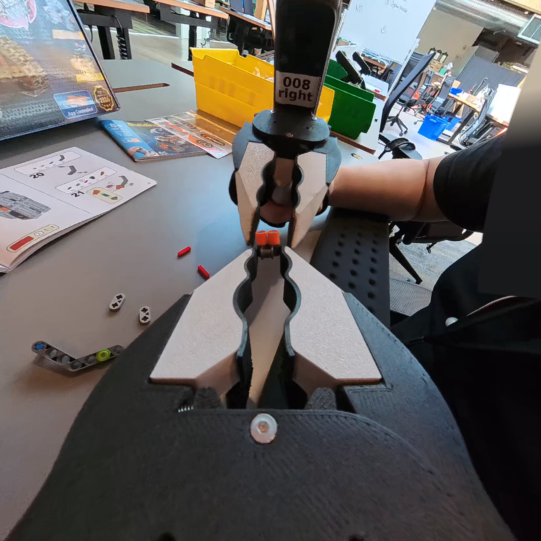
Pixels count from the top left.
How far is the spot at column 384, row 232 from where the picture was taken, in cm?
About 35 cm
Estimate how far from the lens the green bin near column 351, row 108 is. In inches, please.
About 27 in
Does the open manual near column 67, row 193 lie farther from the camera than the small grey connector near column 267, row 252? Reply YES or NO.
YES
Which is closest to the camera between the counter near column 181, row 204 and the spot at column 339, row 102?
The counter near column 181, row 204
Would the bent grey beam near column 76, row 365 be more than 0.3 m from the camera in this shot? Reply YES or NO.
NO
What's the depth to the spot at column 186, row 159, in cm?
About 37 cm
